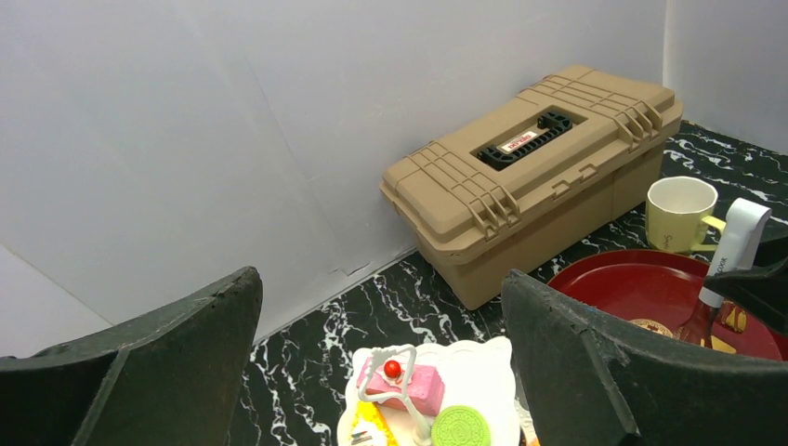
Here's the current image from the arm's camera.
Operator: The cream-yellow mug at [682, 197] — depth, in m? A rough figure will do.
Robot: 0.58 meters.
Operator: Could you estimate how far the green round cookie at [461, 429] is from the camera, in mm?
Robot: It's 301 millimeters away.
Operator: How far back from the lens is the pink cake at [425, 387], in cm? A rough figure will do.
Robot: About 31 centimeters from the camera.
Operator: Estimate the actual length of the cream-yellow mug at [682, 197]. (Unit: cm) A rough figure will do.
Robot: around 11 centimeters
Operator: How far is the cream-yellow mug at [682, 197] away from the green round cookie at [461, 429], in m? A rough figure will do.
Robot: Around 0.51 meters, point to point.
